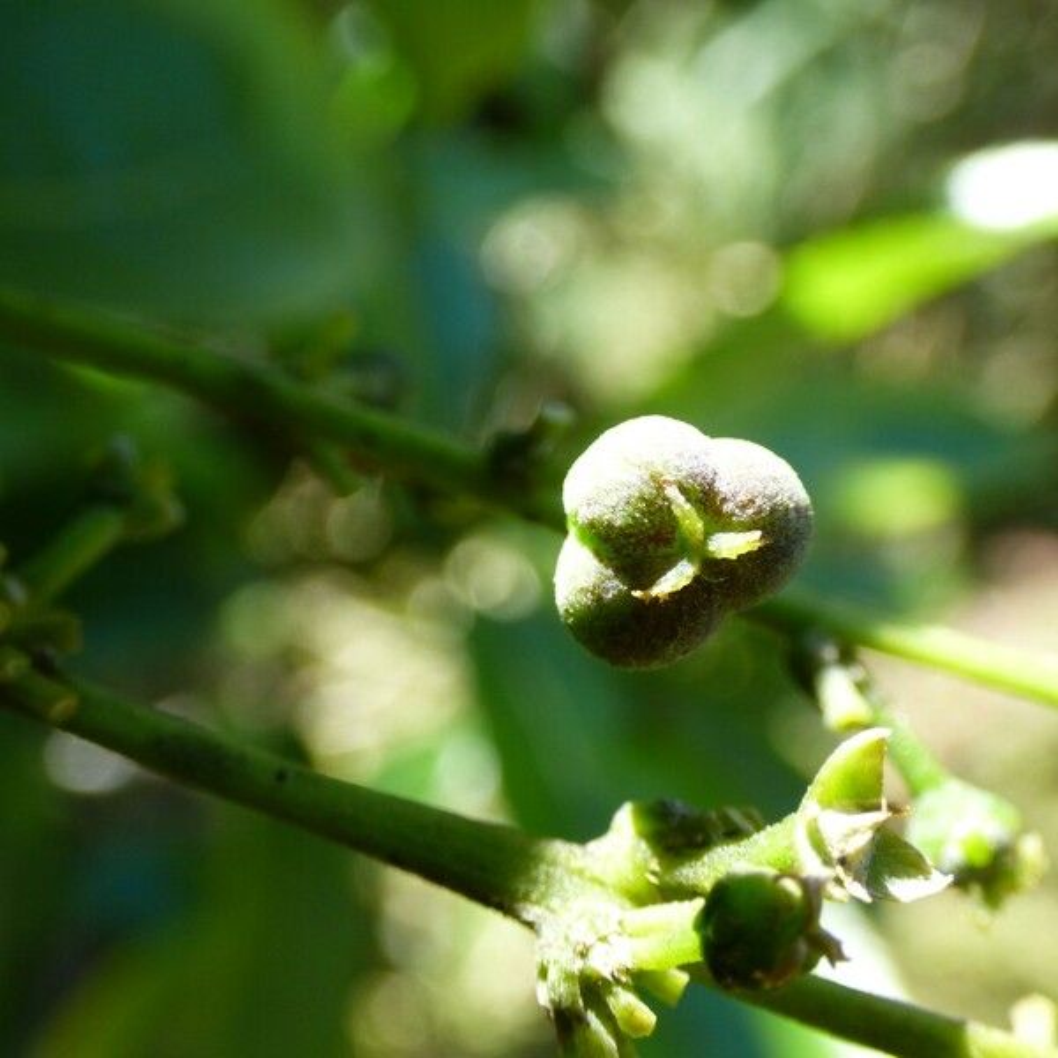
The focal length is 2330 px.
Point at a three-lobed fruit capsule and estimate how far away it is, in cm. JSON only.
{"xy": [672, 538], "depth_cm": 8.2}
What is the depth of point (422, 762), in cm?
20.0
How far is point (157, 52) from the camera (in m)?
0.157
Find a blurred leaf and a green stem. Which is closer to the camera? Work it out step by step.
Blurred leaf: pixel (893, 270), depth ≈ 18.4 cm
Green stem: pixel (73, 552), depth ≈ 10.0 cm
Comparison: 10.0 < 18.4
Closer: green stem
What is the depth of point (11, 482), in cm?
16.6
